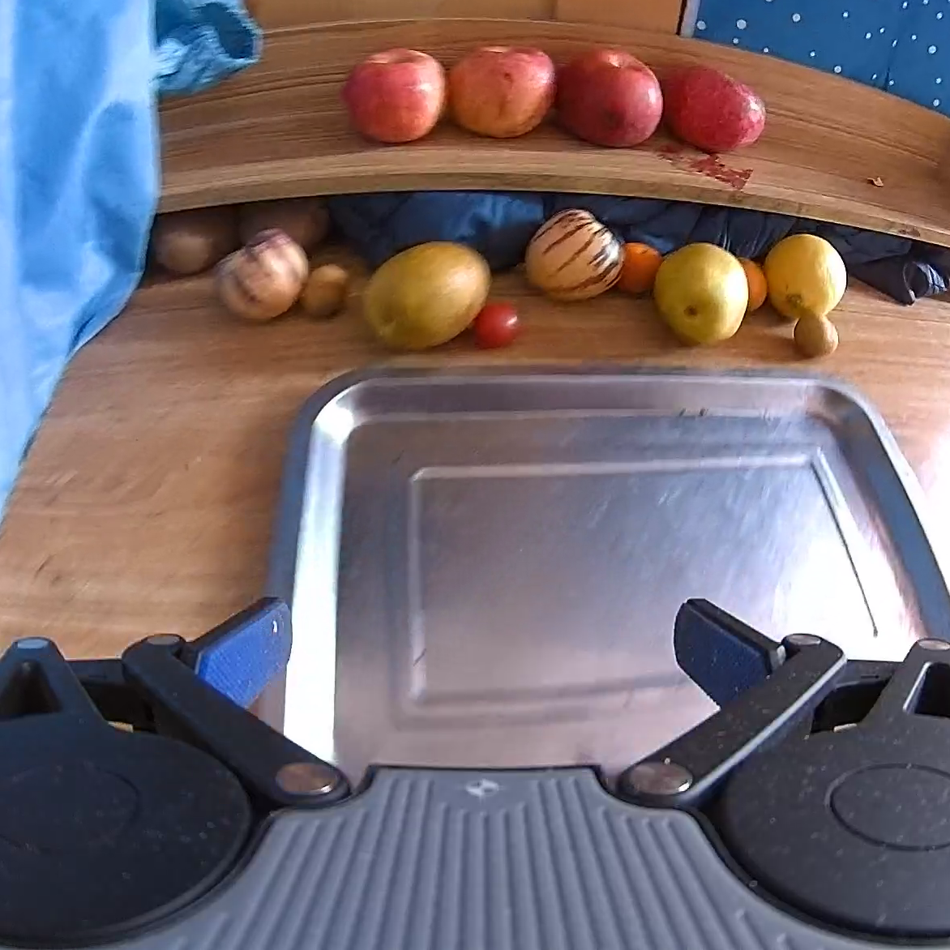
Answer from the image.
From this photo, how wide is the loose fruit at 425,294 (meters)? 0.068 meters
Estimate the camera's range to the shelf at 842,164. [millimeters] 371 millimeters
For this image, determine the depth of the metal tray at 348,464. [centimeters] 26.5 centimeters
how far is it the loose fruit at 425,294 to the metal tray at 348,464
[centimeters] 8.9 centimeters
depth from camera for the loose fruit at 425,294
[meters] 0.282 meters
